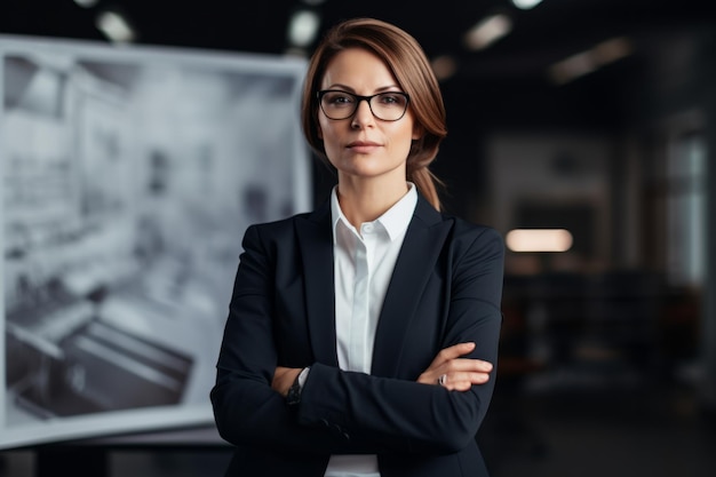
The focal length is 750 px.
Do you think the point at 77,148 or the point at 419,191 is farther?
the point at 77,148

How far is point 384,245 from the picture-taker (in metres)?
1.41

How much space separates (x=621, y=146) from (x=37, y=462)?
11951mm

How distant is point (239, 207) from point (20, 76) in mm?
808

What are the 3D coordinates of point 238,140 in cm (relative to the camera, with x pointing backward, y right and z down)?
(-264, -42, -35)

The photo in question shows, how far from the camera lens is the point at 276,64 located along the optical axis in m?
2.63

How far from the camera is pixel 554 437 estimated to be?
230 inches

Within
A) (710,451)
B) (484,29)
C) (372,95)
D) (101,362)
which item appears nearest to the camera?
(372,95)

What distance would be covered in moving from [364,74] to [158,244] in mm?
1448

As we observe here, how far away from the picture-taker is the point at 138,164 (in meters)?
2.53

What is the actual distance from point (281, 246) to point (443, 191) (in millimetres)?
504

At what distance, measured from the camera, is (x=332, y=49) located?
135 cm

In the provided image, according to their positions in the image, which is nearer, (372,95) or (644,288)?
(372,95)

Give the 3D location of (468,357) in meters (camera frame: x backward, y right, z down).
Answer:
(-1.35, 0.20, 0.21)

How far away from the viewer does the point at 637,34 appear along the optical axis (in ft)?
25.2

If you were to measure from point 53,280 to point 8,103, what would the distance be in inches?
22.2

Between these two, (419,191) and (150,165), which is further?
(150,165)

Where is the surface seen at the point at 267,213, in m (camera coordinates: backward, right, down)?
(-2.65, -0.32, -0.09)

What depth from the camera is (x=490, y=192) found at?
13.3 metres

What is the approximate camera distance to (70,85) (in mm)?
2398

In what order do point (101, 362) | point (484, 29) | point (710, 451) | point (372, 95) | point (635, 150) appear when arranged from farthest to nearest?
point (635, 150)
point (484, 29)
point (710, 451)
point (101, 362)
point (372, 95)

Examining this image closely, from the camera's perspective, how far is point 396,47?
1.31 m

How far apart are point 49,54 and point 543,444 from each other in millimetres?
4374
